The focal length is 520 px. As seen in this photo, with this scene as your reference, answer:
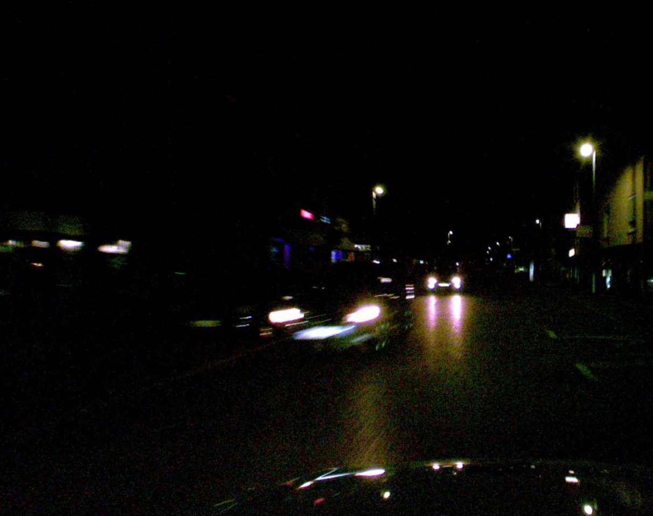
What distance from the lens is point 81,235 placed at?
19079 millimetres

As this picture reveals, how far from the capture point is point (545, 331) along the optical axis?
1094cm

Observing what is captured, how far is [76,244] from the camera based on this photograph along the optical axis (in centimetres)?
1914

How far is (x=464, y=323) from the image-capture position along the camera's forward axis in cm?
1341

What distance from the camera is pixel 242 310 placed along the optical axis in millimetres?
11137

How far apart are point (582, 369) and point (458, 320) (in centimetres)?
755

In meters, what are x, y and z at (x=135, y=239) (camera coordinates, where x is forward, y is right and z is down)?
(21.02, -6.42, -0.64)

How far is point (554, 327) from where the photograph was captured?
11.5 metres

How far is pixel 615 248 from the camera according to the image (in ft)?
69.7

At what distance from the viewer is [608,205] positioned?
22.6 m

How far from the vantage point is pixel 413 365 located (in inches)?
316

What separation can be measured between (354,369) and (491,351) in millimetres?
2508

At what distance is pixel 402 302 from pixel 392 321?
0.90 m

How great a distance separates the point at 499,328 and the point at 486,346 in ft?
9.21

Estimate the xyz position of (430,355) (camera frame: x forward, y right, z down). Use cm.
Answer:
(885, 171, 165)

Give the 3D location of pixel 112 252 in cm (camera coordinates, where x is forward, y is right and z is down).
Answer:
(2428, -822, -21)

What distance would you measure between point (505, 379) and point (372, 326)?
313cm
